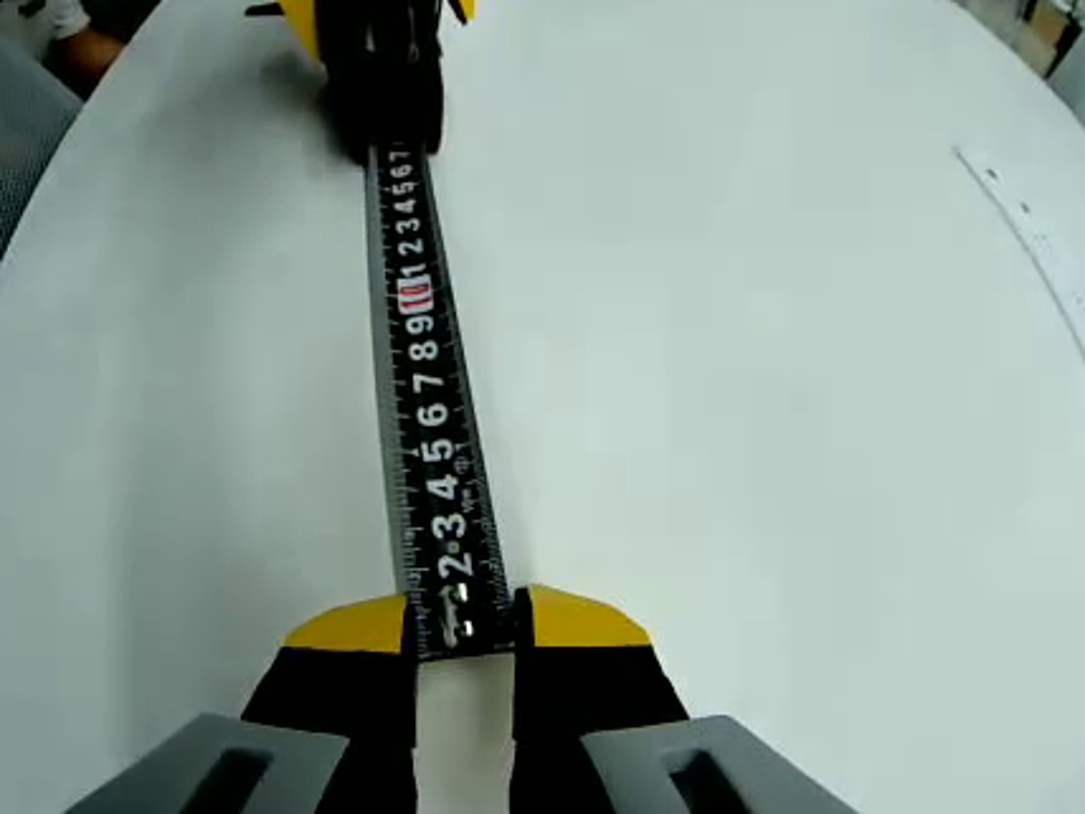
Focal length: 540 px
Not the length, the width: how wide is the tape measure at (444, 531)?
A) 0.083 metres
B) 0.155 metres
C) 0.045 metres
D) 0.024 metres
D
